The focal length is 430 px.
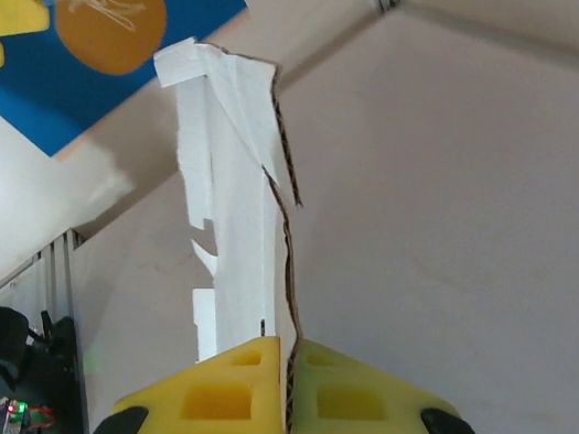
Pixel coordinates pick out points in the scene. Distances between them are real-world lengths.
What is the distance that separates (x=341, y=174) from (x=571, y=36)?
322mm

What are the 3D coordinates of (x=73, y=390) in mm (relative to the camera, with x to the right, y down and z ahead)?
(-272, 219, 541)

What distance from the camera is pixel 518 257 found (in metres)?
0.40

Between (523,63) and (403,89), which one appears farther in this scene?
(403,89)

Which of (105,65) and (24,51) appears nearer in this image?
(24,51)

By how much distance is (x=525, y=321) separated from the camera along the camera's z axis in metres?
0.37

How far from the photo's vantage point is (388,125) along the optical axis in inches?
22.93

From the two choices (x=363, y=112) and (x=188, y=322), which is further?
(x=363, y=112)

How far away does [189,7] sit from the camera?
666 millimetres

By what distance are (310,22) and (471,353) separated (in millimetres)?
624

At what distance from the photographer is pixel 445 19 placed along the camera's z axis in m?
0.68

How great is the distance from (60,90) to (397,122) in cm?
50.8

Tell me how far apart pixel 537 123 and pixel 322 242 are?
0.27m

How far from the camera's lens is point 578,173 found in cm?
42.5

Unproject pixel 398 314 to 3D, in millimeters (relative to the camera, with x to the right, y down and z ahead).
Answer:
(105, 94, 421)

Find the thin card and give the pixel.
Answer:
(237, 216)

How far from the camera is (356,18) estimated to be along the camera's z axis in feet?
2.65

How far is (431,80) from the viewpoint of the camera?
23.54 inches
